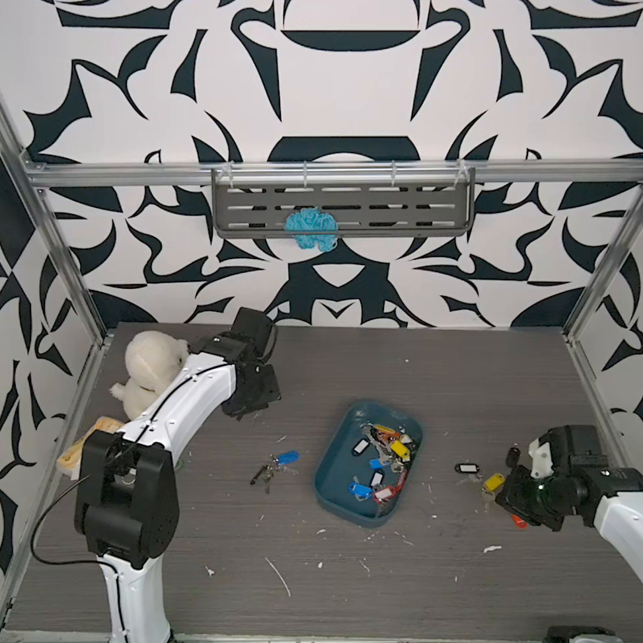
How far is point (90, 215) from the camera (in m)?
1.021
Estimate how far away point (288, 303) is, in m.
1.209
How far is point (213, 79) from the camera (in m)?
0.833
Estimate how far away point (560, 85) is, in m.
0.841
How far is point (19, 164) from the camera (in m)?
0.907
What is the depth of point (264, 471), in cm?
96.5
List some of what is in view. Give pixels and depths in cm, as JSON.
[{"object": "teal scrunchie", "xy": [314, 228], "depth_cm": 92.4}]
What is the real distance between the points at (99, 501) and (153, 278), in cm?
73.6
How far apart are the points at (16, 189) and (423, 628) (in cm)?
106.6
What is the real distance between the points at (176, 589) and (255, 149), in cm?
79.6
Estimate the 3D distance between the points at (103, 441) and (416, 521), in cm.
60.6
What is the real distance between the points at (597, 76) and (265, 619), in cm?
105.2
